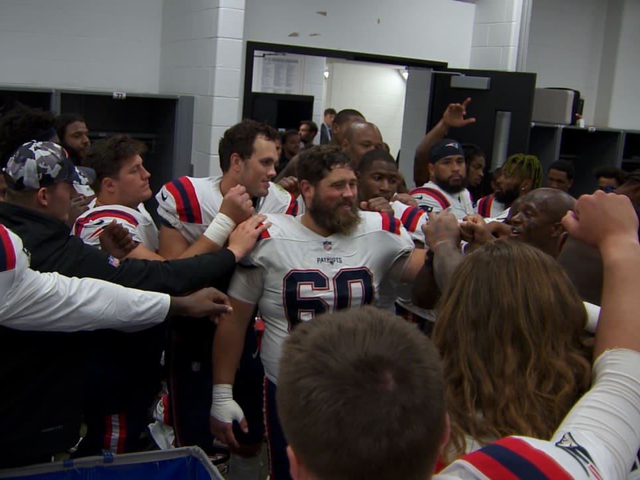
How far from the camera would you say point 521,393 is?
129 centimetres

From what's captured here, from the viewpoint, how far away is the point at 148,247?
3080mm

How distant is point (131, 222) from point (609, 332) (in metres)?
2.21

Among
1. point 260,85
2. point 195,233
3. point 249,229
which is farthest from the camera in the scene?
point 260,85

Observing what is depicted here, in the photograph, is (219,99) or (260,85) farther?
(260,85)

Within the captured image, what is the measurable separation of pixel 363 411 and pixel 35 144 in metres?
1.74

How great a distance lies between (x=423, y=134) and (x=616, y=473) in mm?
6617

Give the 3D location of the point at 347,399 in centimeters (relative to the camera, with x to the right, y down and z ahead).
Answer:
(4, 21, 87)

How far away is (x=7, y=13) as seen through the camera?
552 centimetres

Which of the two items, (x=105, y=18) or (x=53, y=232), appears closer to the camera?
(x=53, y=232)

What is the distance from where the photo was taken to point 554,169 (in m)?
6.05

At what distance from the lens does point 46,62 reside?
5755 mm

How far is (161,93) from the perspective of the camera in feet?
20.4

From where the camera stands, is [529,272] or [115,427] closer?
[529,272]

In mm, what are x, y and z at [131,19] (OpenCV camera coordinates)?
(-1753, -2049, 6090)

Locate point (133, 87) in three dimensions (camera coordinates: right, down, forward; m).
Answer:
(-1.76, -1.44, 6.20)

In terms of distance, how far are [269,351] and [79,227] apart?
3.33ft

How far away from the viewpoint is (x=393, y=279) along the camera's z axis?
279 cm

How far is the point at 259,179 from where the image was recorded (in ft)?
10.4

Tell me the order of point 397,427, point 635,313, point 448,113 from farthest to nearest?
point 448,113, point 635,313, point 397,427

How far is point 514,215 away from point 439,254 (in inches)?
22.6

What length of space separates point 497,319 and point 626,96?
28.0 feet

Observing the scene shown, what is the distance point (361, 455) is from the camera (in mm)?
855
